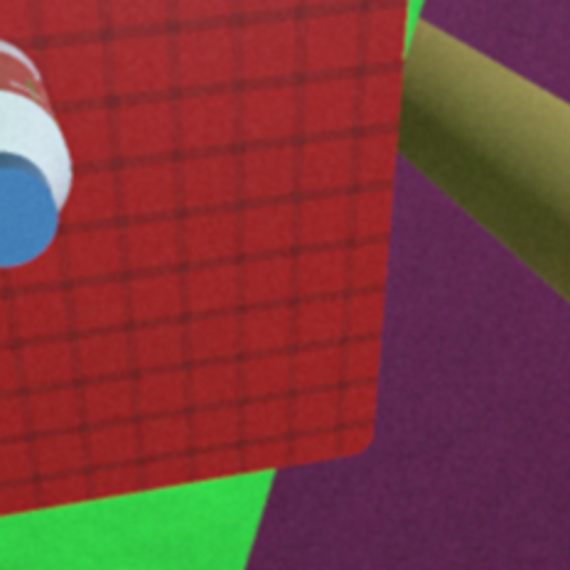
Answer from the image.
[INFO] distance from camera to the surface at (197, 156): 0.41 metres
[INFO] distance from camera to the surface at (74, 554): 0.48 metres
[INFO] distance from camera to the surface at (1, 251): 0.28 metres
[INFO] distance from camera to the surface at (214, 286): 0.44 metres
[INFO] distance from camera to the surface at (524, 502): 1.50 metres
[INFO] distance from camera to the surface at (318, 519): 1.40 metres
